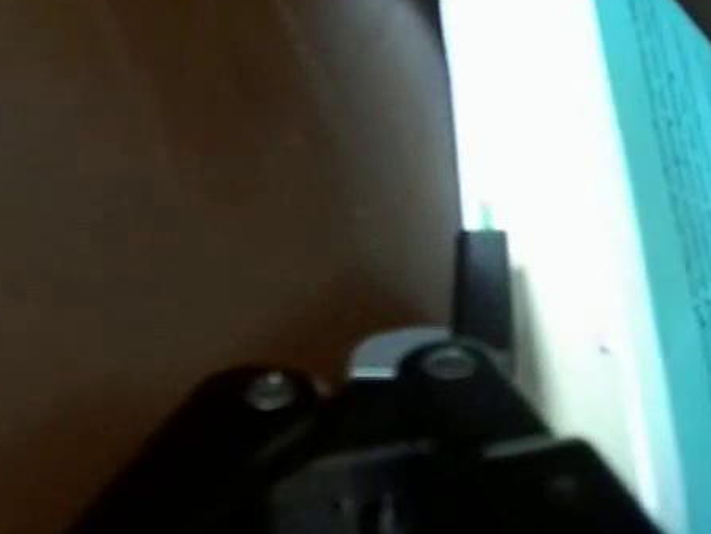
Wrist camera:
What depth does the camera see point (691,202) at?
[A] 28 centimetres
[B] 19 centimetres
[B] 19 centimetres
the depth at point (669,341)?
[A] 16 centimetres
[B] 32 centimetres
[A] 16 centimetres
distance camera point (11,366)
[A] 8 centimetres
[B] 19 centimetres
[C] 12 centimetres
[C] 12 centimetres
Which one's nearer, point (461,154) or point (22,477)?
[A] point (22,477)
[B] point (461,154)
[A] point (22,477)
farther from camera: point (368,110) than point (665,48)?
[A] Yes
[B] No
[B] No
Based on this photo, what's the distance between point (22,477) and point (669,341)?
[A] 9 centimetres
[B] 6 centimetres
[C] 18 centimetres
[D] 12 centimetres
[A] 9 centimetres
